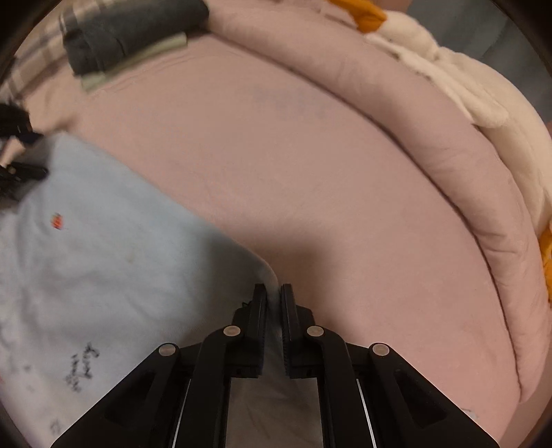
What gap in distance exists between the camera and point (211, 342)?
63 mm

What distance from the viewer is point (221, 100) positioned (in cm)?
14.4

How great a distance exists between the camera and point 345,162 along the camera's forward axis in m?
0.14

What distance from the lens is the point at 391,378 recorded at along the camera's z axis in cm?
4.8

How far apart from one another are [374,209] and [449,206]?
10.4 centimetres

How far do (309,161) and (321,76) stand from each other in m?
0.15

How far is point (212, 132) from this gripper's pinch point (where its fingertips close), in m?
0.11

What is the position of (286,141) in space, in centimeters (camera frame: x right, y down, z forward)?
(0.9, -6.4, 13.6)

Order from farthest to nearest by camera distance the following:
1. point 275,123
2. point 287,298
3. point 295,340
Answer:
point 275,123
point 287,298
point 295,340

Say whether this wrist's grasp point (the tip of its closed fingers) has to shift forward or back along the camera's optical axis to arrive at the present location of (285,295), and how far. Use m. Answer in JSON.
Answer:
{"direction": "back", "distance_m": 0.038}

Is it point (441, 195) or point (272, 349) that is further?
point (441, 195)

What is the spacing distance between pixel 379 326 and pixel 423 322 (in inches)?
1.54

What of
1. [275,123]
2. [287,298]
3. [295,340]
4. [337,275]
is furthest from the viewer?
[275,123]

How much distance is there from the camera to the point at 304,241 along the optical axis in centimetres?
11.5

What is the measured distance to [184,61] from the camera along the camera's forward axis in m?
0.16

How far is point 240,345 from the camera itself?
6.7 cm

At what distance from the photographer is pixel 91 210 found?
94 mm

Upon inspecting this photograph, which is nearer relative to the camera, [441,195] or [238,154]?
[238,154]

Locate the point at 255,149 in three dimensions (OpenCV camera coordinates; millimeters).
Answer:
(-12, -55, 129)

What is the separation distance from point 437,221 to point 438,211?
0.043ft

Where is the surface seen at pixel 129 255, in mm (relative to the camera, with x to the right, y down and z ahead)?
(-73, 11, 91)

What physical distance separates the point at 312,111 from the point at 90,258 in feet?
0.62

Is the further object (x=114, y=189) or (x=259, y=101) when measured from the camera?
(x=259, y=101)

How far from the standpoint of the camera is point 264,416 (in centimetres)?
7.7

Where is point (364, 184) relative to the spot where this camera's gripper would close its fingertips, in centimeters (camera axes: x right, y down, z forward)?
(6.1, -7.1, 0.6)

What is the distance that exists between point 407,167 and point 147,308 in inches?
8.39

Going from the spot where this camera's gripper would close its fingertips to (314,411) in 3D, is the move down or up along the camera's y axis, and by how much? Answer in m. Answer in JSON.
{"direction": "down", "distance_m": 0.055}
